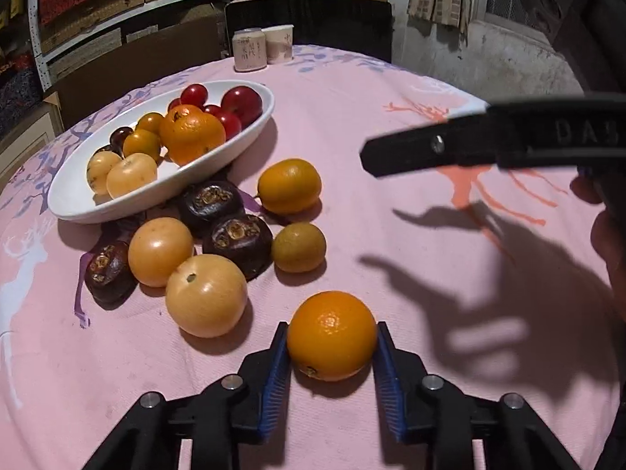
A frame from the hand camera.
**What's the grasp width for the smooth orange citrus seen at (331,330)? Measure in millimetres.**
About 35 millimeters.

